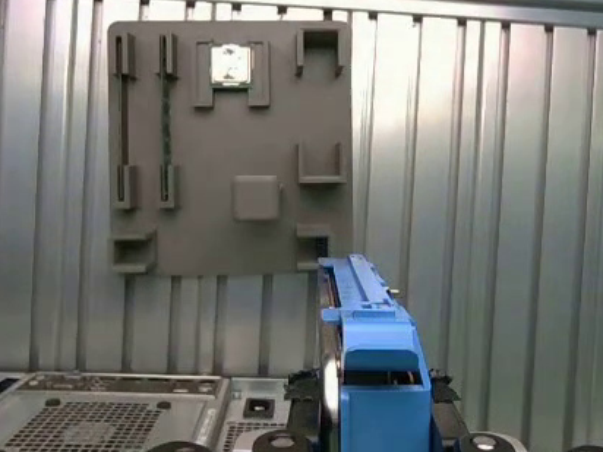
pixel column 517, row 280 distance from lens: 51.3 centimeters
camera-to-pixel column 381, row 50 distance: 49.7 centimeters
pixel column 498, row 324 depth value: 51.5 centimeters
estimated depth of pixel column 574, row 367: 51.9 centimeters
